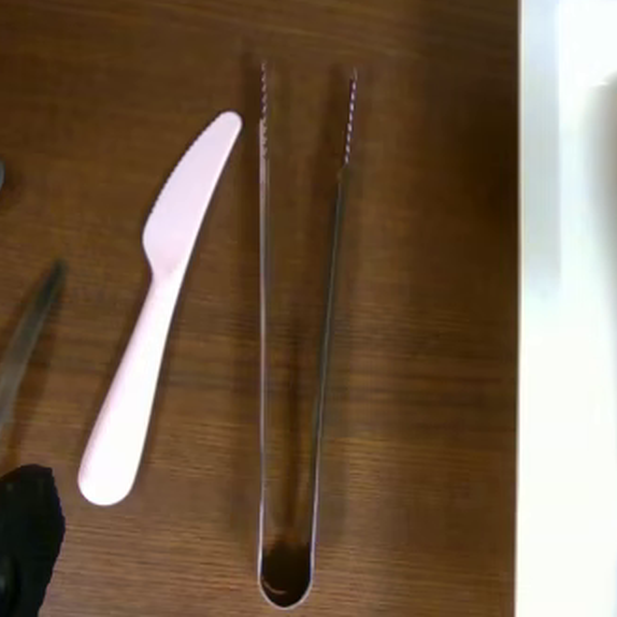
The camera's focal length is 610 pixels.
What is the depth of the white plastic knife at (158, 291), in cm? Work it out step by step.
Real size ≈ 16.5 cm
Edges: (94, 503), (208, 126)
Size in pixels = √((208 − 94)² + (503 − 126)²) = 394 px
Distance = focal length × real size / size in pixels = 610 × 16.5 / 394 = 25.5 cm
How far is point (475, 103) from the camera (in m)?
0.29
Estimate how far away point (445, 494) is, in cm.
25.7
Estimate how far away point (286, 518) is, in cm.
24.8
